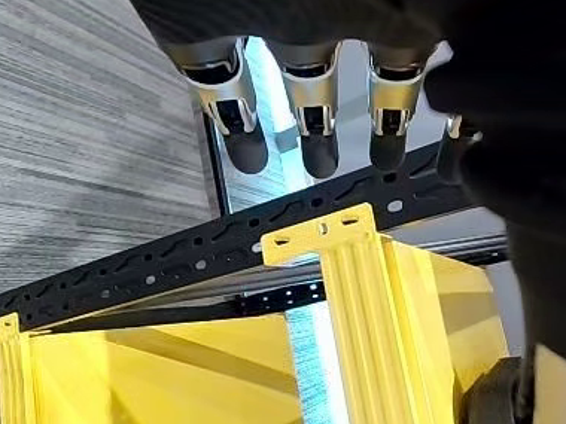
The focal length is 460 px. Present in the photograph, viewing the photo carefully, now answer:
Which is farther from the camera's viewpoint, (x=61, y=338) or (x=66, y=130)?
(x=66, y=130)

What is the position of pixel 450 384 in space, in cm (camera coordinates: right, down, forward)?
(12.7, 13.1, 33.1)

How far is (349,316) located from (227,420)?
441mm

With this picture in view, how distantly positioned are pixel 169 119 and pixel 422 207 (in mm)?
808

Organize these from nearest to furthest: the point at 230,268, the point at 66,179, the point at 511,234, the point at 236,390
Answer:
the point at 511,234
the point at 230,268
the point at 236,390
the point at 66,179

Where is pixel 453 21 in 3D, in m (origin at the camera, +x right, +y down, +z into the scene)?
(0.022, -0.025, 0.063)

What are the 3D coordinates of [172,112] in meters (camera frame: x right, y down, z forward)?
(-0.219, -0.196, 1.019)

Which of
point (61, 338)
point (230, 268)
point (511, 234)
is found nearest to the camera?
point (511, 234)

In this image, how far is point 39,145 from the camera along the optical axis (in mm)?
781

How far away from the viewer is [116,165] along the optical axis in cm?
88.1

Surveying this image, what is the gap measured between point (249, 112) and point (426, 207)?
15.9cm

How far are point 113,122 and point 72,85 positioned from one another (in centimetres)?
8.2

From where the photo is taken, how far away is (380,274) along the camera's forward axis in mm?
288

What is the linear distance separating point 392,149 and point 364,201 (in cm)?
11.9

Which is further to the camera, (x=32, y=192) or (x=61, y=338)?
(x=32, y=192)

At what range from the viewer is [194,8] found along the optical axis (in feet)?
0.291

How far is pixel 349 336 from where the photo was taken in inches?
11.42

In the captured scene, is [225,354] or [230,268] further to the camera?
[225,354]

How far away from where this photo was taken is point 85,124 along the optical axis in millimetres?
856

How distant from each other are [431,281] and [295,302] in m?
0.509

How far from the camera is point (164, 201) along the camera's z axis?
3.098 feet

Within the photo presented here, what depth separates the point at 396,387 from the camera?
0.268 metres

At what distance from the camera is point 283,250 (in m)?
0.325
